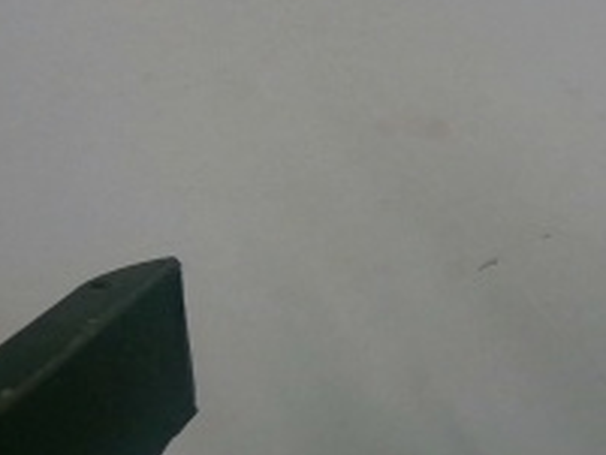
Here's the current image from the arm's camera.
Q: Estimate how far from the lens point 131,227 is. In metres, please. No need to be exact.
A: Depth: 0.20 metres.
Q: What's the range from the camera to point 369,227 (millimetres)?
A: Approximately 187 millimetres.
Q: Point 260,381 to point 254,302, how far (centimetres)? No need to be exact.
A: That's roughly 2 centimetres.
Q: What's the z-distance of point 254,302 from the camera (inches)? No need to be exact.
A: Approximately 7 inches.
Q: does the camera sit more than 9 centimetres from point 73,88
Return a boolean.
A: True
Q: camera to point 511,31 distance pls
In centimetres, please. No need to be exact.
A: Its depth is about 22 centimetres.
